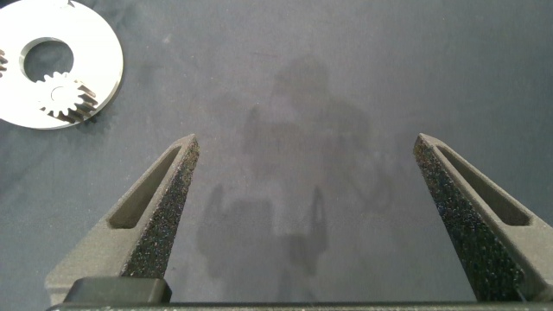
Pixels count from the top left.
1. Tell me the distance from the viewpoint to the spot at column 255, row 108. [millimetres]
299
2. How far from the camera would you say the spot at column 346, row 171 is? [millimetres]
302
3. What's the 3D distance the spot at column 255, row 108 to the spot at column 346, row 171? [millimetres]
119
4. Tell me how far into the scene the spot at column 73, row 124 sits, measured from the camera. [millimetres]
271
